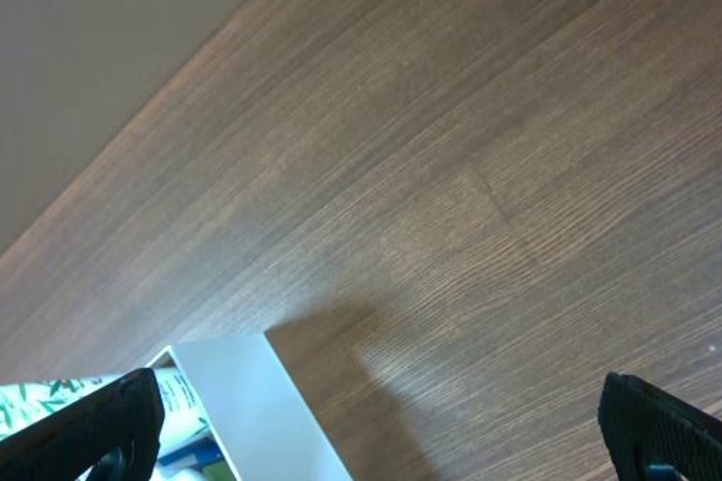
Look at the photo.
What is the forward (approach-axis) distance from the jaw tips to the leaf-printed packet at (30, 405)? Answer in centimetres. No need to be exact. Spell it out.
Ten centimetres
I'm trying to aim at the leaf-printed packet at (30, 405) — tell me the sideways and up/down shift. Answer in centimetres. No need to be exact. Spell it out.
Left by nineteen centimetres, then down by eleven centimetres
